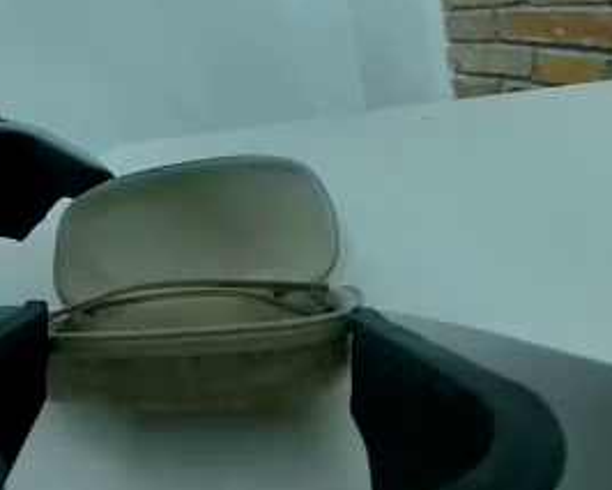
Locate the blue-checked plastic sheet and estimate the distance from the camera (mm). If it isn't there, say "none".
none

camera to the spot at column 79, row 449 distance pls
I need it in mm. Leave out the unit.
130

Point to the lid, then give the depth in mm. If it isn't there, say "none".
column 194, row 224, 185 mm

